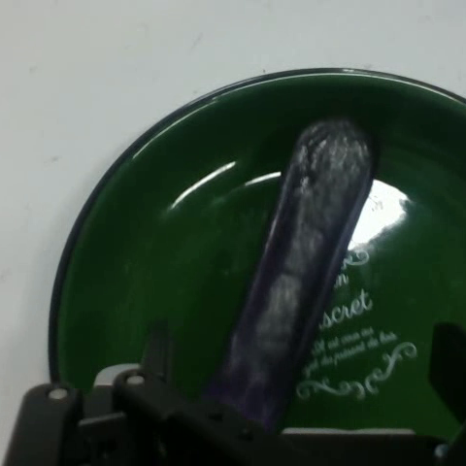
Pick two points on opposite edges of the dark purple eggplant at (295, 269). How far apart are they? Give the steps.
Physical span ≈ 3.0 cm
Endpoints: (261, 256), (332, 283)
Span in the image = √((332 − 261)² + (283 − 256)²) = 76 px
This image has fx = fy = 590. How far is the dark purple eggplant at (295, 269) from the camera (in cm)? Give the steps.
Distance = focal length × physical span / span in the image = 590 × 3.0 / 76 = 23.3 cm
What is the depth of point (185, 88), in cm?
31.5
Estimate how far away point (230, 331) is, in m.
0.235
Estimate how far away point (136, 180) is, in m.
0.263
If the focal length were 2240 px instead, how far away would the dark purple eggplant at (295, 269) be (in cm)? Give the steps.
Distance = focal length × physical span / span in the image = 2240 × 3.0 / 76 = 88.4 cm
